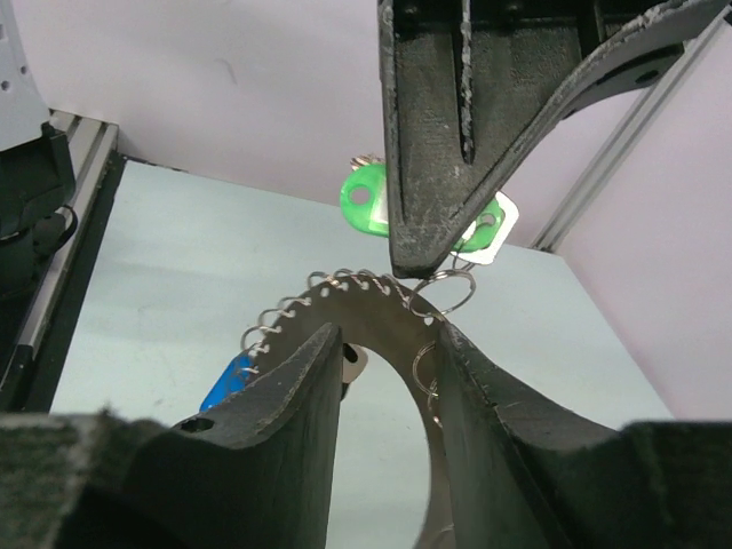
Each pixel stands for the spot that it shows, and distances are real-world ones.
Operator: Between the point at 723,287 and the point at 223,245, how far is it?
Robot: Around 0.627 metres.
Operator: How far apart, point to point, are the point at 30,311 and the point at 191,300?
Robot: Around 0.128 metres.
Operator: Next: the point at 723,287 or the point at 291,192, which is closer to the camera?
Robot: The point at 723,287.
